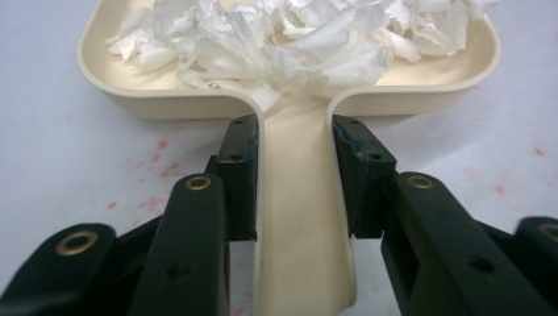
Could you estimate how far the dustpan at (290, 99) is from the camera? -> 10.3 centimeters.
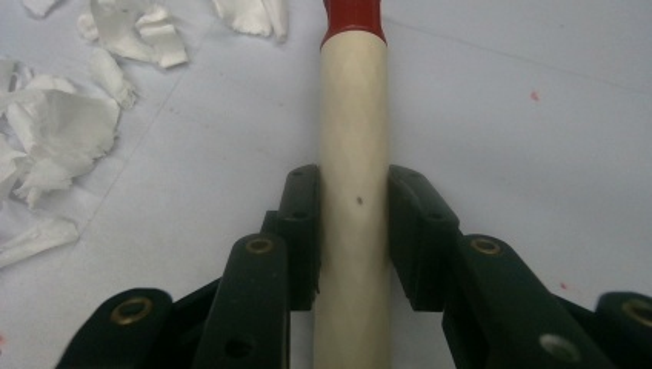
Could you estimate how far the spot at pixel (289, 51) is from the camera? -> 13.8 centimeters.
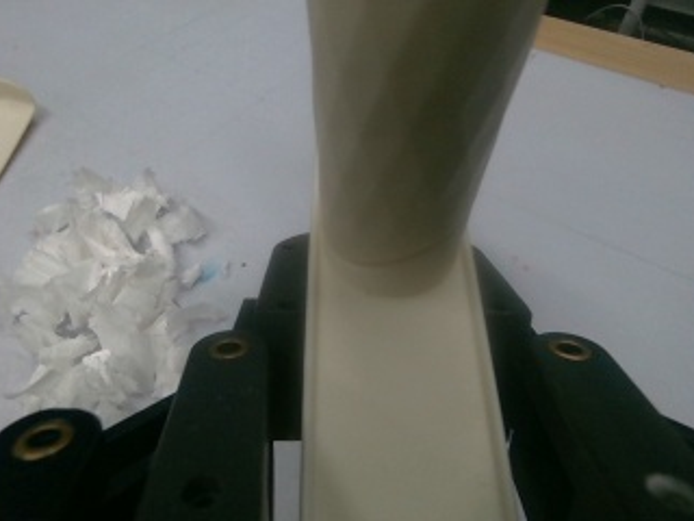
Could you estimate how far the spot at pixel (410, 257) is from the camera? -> 8.7 centimeters.
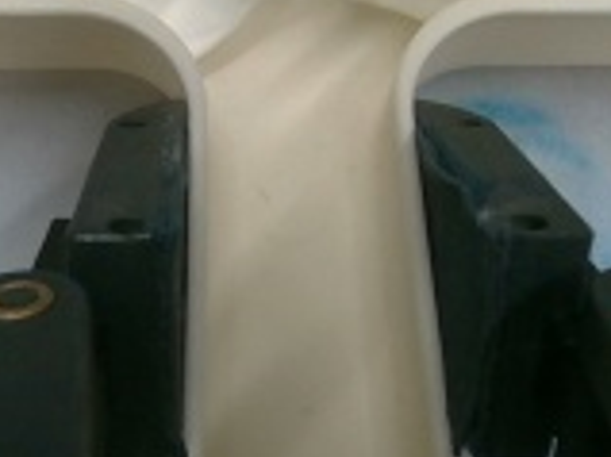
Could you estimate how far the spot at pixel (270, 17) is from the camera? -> 10.8 centimeters.
